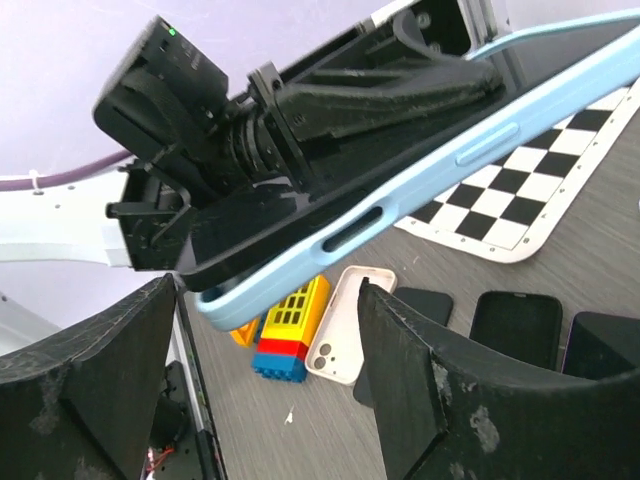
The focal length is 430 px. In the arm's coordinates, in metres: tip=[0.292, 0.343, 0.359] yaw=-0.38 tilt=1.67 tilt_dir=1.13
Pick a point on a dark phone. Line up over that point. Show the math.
Dark phone: pixel (515, 327)
Spot straight below the gripper: (263, 290)
Error right in the picture ≈ 0.085 m
Error up in the picture ≈ 0.151 m (as if seen from straight overhead; perspective puts the point's pixel below the landing spot)
Picture right, in the arm's axes = (cos(yaw), sin(yaw)) = (cos(-0.38), sin(-0.38)) = (0.929, -0.371)
Picture up, in the arm's axes = (-sin(yaw), cos(yaw)) = (0.371, 0.929)
Move = error right × picture right + error up × picture up = 0.085 × (0.929, -0.371) + 0.151 × (0.371, 0.929) = (0.135, 0.109) m
Goal = tip + move = (0.292, 0.343) + (0.135, 0.109) = (0.427, 0.452) m
Length of the move = √(0.135² + 0.109²) = 0.174 m
Lined up already (within 0.02 m)? 0.174 ≥ 0.02, so no
